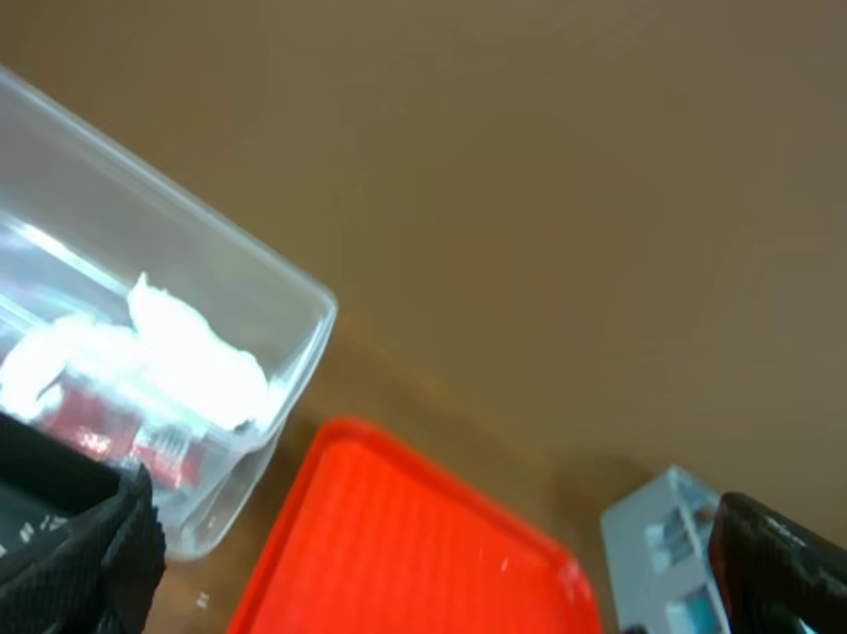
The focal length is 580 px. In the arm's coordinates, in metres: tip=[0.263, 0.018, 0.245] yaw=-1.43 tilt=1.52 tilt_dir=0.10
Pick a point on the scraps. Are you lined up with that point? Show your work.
Scraps: at (172, 362)
Going straight down, the gripper lands: below the image
Error right in the image ≈ -0.061 m
Error up in the image ≈ 0.271 m
Image right, in the arm's axes = (cos(yaw), sin(yaw)) = (cos(-1.43), sin(-1.43)) = (0.140, -0.990)
Image up, in the arm's axes = (-sin(yaw), cos(yaw)) = (0.990, 0.140)
Move = error right × image right + error up × image up = -0.061 × (0.140, -0.990) + 0.271 × (0.990, 0.140) = (0.260, 0.098) m
Goal = tip + move = (0.263, 0.018) + (0.260, 0.098) = (0.523, 0.116) m
Distance to move = √(0.260² + 0.098²) = 0.278 m
Lined up (within 0.02 m)? 0.278 ≥ 0.02, so no
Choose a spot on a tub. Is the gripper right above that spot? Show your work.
Tub: at (225, 286)
Going straight down, the gripper lands: below the image
Error right in the image ≈ -0.058 m
Error up in the image ≈ 0.328 m
Image right, in the arm's axes = (cos(yaw), sin(yaw)) = (cos(-1.43), sin(-1.43)) = (0.140, -0.990)
Image up, in the arm's axes = (-sin(yaw), cos(yaw)) = (0.990, 0.140)
Move = error right × image right + error up × image up = -0.058 × (0.140, -0.990) + 0.328 × (0.990, 0.140) = (0.317, 0.103) m
Goal = tip + move = (0.263, 0.018) + (0.317, 0.103) = (0.580, 0.121) m
Distance to move = √(0.317² + 0.103²) = 0.333 m
Lined up (within 0.02 m)? 0.333 ≥ 0.02, so no
